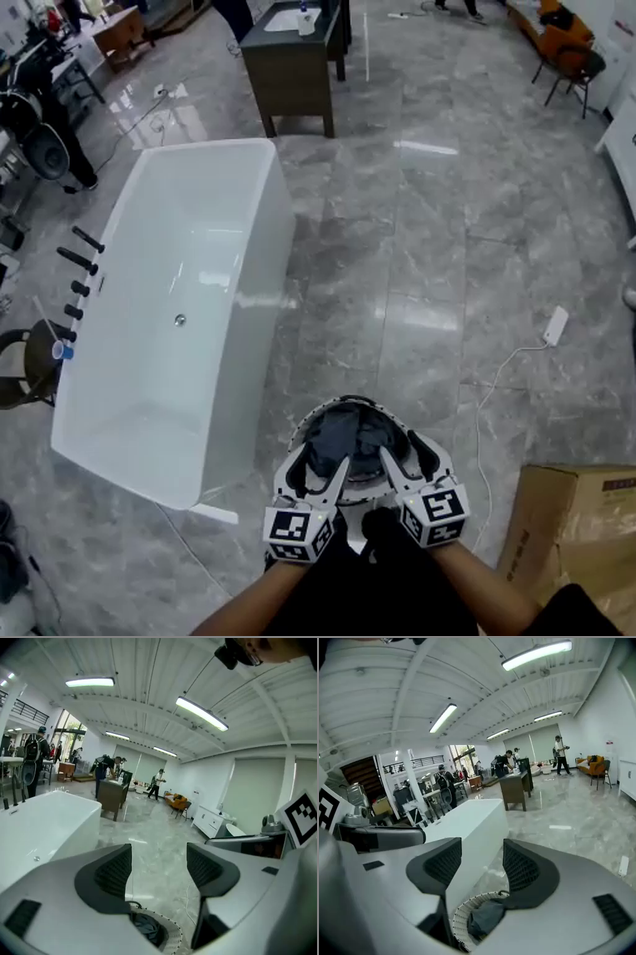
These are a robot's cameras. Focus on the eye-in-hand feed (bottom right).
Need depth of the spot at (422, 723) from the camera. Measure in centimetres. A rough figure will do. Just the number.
212
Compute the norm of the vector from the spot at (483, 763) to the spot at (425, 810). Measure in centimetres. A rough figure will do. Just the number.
397
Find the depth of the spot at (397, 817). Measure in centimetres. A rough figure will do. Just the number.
271
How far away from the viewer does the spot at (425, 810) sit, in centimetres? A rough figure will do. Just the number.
305
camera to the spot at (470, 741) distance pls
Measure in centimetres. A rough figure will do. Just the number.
471
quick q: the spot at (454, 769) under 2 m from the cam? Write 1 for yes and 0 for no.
0
